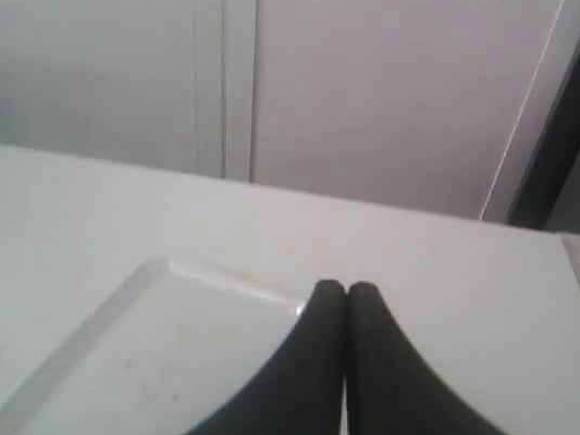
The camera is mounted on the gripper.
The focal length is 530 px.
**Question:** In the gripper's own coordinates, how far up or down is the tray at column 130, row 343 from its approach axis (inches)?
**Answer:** The up/down move of the end effector in its own frame that lines it up with the tray at column 130, row 343 is 9.4 in down.

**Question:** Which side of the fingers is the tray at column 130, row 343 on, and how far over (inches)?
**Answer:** For the tray at column 130, row 343: 7.5 in to the left.

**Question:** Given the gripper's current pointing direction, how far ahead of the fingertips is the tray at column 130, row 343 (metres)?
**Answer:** 0.309 m.

